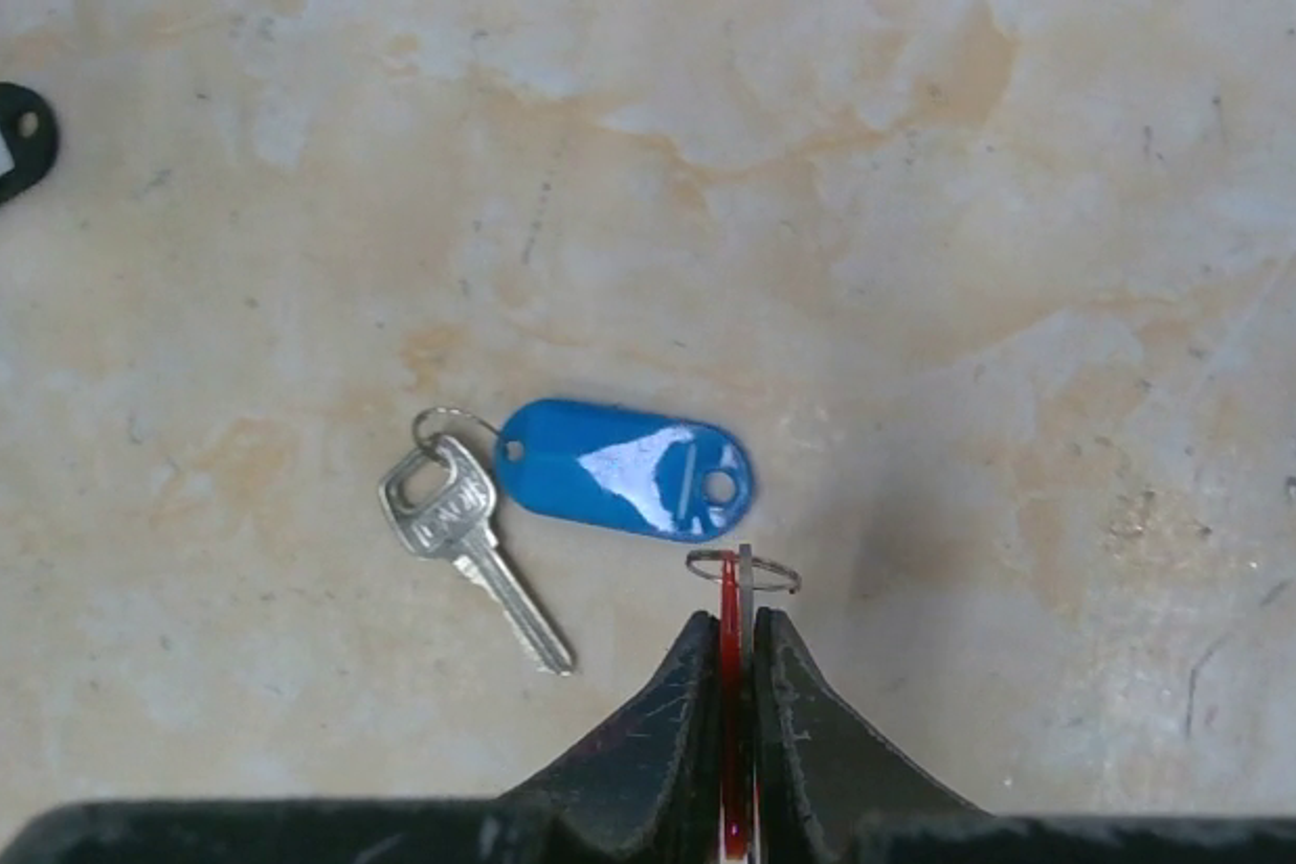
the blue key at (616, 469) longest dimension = 50 mm.
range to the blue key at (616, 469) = 166 mm.
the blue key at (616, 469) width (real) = 21 mm.
